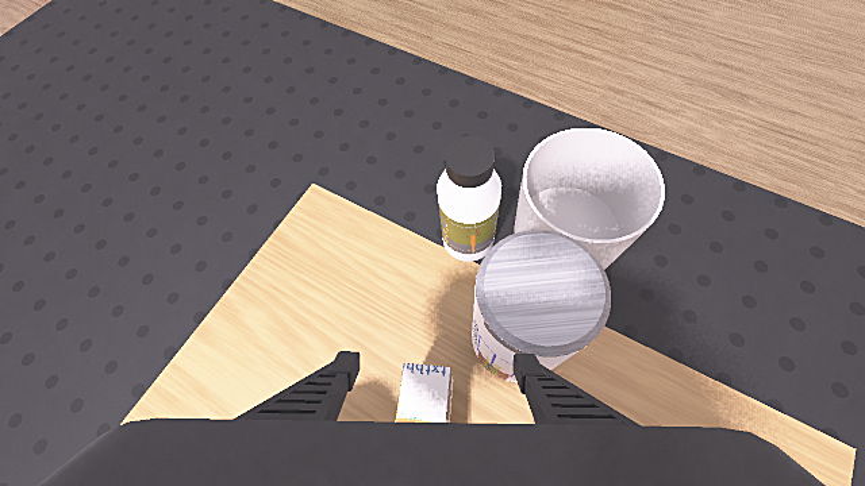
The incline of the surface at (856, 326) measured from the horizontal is 0°.
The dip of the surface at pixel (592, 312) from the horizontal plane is 1°.
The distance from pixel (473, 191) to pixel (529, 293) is 8 cm.
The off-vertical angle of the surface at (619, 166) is 2°.
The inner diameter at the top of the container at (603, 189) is 9 cm.
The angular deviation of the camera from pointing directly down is 25°.
